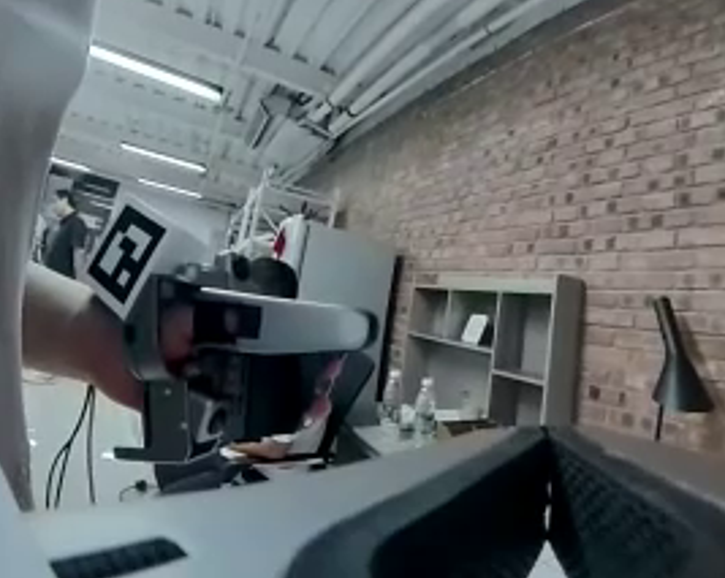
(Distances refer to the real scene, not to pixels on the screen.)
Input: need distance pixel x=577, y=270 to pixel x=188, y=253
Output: 1.23 metres
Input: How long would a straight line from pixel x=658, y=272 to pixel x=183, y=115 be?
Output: 5.63 metres
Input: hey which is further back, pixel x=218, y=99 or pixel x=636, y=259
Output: Pixel x=218, y=99
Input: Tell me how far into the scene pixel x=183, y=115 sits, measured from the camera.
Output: 5.12 metres
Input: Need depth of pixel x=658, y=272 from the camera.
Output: 0.92 metres
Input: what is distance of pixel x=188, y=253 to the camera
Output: 0.29 metres
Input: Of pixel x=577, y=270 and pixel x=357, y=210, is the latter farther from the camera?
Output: Yes
